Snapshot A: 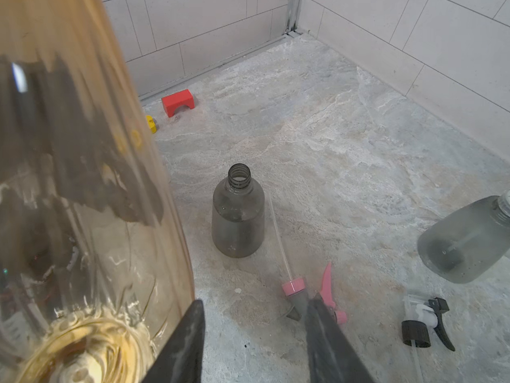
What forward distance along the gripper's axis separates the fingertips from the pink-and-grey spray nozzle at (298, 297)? 19.2 centimeters.
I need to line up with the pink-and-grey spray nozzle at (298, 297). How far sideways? 5.6 centimeters right or so.
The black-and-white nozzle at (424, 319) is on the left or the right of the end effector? Looks like right.
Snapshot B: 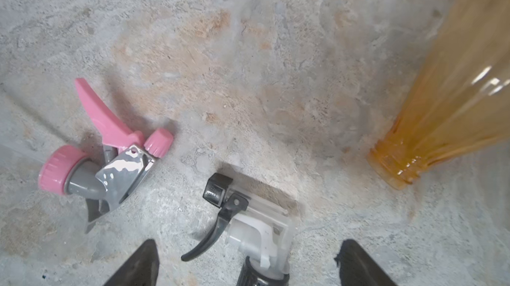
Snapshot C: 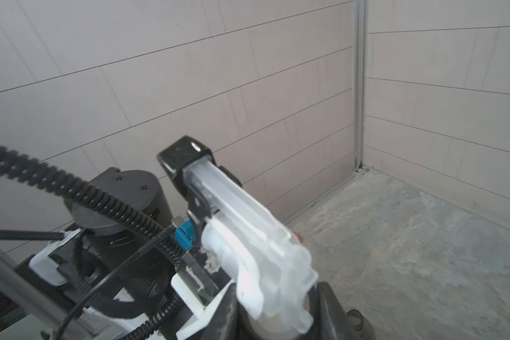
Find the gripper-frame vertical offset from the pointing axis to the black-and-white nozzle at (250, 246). About 3.0 centimeters up.
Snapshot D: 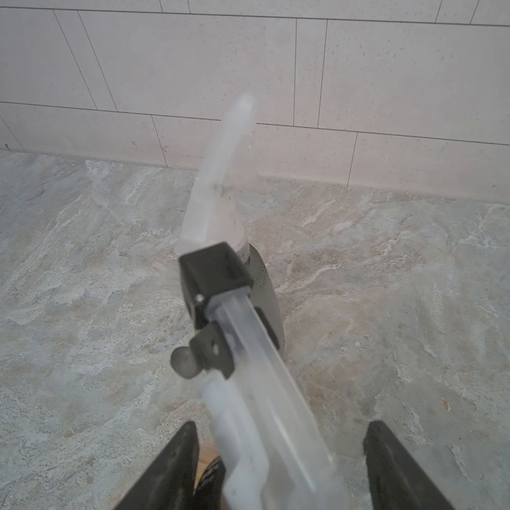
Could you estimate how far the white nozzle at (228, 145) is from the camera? Somewhere near 14.4 centimeters.
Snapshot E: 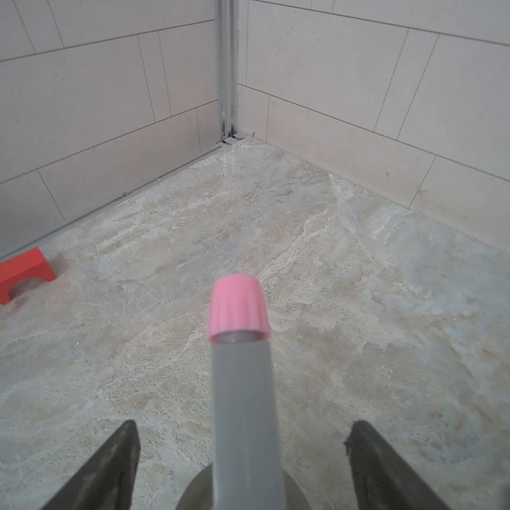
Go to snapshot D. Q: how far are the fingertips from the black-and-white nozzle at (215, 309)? The gap is 4.9 centimeters.
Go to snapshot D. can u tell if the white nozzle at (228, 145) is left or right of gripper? That's left.
